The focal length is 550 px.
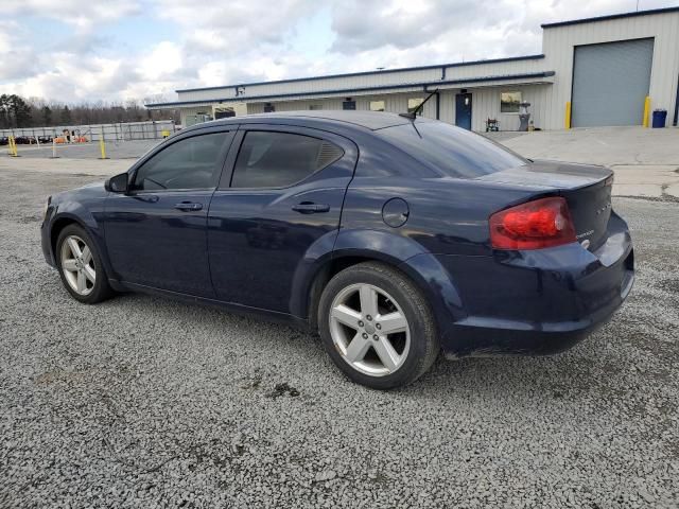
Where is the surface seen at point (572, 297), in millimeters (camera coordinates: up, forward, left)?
(-202, 2582, -1097)

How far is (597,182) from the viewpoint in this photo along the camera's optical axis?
2.96 metres

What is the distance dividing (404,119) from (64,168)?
20.2 meters

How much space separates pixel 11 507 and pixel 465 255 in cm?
224

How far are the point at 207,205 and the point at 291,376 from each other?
1.24 m

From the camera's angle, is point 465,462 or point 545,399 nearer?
point 465,462

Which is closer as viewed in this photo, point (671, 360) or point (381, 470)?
point (381, 470)

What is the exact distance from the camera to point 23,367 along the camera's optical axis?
3.48 m

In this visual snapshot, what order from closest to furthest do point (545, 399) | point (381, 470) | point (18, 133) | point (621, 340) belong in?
point (381, 470) → point (545, 399) → point (621, 340) → point (18, 133)

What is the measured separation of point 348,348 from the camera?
10.2ft

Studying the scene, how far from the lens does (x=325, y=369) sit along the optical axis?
3.38 metres

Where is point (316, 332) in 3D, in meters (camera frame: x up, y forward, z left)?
(-0.48, 3.35, 0.14)

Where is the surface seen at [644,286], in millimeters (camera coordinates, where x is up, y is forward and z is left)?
(-279, 4730, -2632)

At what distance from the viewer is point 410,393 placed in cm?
305

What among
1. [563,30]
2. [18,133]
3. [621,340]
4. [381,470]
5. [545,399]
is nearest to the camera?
[381,470]

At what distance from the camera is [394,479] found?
233 centimetres

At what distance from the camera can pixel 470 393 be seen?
3.04m

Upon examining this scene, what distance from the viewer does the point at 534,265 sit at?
255 centimetres

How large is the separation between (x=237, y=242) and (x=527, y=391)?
1.92 metres

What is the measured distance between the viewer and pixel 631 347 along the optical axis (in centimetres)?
356

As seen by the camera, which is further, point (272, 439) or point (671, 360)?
point (671, 360)

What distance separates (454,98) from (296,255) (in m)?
31.9

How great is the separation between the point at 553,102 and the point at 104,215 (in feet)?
97.3
